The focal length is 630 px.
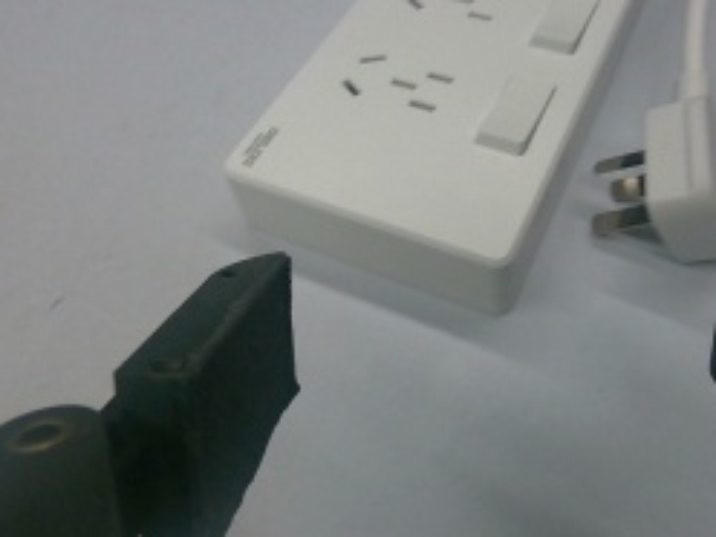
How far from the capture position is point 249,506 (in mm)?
152

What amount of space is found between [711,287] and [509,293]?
0.184 feet

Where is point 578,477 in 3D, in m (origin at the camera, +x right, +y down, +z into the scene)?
(0.051, 0.048, 0.140)

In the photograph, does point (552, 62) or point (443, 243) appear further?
point (552, 62)

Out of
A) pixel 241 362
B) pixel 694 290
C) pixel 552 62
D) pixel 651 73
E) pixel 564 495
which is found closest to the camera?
pixel 241 362

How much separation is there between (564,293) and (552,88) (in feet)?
0.20

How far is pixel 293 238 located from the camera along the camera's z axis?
0.19 meters

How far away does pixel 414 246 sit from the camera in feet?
0.52

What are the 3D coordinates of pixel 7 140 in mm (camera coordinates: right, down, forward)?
(-123, -46, 240)

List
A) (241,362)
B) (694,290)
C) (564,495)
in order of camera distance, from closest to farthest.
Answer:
(241,362), (564,495), (694,290)

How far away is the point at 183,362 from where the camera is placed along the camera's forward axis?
72 millimetres

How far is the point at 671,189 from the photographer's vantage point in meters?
0.14

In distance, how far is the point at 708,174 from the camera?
0.446 ft

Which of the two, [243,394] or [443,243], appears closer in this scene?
[243,394]

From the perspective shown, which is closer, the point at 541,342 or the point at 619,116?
the point at 541,342

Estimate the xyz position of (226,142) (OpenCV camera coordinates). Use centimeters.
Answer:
(-4.4, -4.3, 22.0)

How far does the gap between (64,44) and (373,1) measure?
135 mm

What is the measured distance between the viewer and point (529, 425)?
0.15 meters

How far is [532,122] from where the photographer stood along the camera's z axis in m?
0.17

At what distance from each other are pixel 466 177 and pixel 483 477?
7.5 cm

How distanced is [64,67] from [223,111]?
0.08 meters

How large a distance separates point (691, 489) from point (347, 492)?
0.08 metres

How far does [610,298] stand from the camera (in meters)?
0.16
